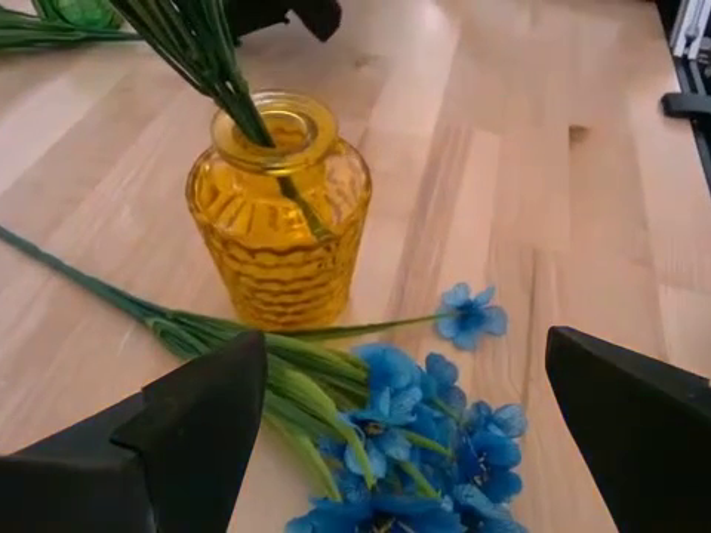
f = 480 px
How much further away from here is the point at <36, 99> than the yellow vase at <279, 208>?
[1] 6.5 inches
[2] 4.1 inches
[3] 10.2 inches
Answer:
1
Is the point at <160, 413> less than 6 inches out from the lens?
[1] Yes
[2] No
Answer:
1
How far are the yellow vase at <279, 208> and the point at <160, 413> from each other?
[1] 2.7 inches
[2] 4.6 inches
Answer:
2
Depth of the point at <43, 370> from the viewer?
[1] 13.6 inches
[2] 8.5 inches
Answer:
2
